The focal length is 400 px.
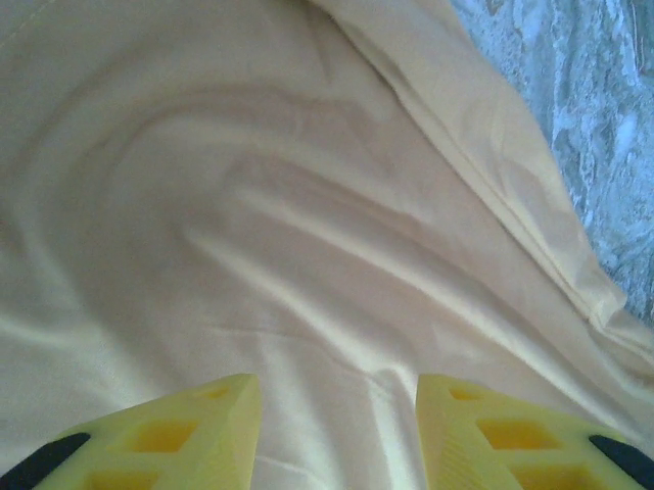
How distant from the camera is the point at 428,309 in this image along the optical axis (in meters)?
0.170

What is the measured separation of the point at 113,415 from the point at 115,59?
80 mm

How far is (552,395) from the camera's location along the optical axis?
0.213 meters

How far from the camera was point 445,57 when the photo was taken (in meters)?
0.136

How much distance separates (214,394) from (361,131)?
9.1 centimetres

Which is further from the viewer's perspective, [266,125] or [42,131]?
[266,125]

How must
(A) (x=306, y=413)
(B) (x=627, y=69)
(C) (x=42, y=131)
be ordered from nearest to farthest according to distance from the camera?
(C) (x=42, y=131), (A) (x=306, y=413), (B) (x=627, y=69)

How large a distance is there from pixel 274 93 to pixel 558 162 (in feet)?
0.449

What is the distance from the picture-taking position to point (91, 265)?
0.327ft

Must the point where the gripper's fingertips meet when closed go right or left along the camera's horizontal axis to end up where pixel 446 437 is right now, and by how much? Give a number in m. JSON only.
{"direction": "right", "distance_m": 0.019}

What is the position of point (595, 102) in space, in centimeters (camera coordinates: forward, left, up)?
(18.4, -12.2, 6.6)

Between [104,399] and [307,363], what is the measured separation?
0.063 m

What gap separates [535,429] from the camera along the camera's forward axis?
2.68 inches

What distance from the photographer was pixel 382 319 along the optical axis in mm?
159

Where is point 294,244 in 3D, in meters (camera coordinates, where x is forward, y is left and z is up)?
(0.127, 0.012, 0.000)

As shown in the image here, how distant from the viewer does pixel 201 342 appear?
0.386ft

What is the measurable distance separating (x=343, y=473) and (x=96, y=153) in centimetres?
15.1

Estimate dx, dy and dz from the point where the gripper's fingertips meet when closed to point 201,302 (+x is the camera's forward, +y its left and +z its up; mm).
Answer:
(21, 38, 19)

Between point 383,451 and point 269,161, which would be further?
point 383,451

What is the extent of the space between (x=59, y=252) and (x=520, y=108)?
0.161 m

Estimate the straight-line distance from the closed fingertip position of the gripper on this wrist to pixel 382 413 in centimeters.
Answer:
8.9

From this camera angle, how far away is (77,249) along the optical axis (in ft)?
0.324

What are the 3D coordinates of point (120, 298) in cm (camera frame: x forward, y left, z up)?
(10.4, 5.5, -1.4)

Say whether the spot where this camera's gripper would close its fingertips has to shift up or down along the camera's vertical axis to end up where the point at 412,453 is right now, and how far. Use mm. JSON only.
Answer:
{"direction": "down", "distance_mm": 60}

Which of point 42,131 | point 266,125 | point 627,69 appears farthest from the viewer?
point 627,69

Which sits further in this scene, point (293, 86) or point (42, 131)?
point (293, 86)

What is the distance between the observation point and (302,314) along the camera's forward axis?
135 mm
